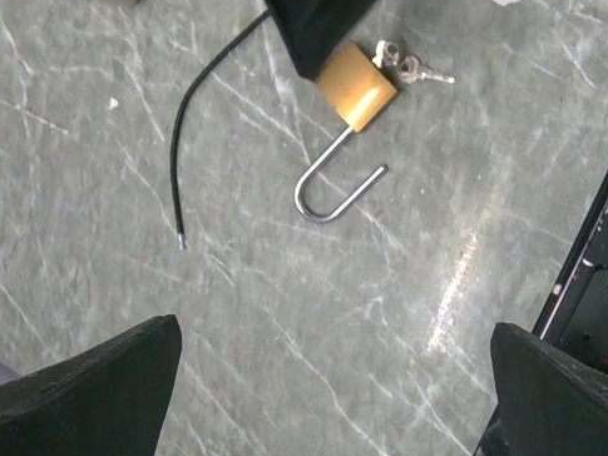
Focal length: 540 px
Align with the key at (415, 73): left or right?
right
How far off are the gripper fingertips from the brass padlock at (352, 83)? Use cm. No need to be exact.
31
Give the along-axis distance from the fingertip plane to the key at (415, 73). Use cm. No need to be exact.
29
